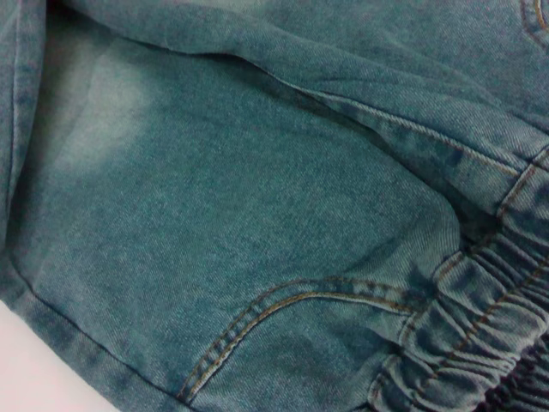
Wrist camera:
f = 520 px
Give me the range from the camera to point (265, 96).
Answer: It's 11.2 inches away.
